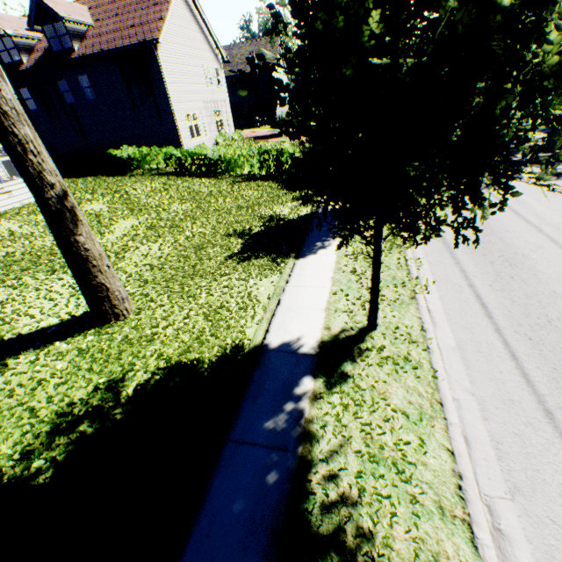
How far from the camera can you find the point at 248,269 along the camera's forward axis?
831 cm

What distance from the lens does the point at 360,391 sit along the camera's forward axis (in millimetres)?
4504

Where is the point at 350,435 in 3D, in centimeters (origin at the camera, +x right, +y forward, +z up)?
(97, 390, -215)

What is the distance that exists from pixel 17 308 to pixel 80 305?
1.37 metres

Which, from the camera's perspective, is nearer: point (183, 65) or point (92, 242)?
point (92, 242)

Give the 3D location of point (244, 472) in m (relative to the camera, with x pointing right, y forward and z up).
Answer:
(-0.48, 3.72, -2.54)

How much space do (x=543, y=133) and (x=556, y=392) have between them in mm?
24812

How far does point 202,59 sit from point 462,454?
29884mm

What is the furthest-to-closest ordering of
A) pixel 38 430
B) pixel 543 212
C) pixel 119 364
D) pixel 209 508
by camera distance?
1. pixel 543 212
2. pixel 119 364
3. pixel 38 430
4. pixel 209 508

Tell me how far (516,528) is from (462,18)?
16.4 ft

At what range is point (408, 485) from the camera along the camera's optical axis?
11.1ft

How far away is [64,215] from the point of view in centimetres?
523

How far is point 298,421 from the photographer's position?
4215 mm

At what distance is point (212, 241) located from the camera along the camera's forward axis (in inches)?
385

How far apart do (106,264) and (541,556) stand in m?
7.79

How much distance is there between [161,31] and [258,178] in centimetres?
1174

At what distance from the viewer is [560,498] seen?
320 cm

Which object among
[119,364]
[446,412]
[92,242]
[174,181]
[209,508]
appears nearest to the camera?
[209,508]

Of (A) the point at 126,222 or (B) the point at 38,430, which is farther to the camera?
(A) the point at 126,222

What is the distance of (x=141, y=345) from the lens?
5.77 m

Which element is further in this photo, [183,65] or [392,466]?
[183,65]

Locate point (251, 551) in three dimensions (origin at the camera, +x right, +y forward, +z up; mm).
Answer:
(-320, 3053, -2933)

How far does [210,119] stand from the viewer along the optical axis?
2483 cm
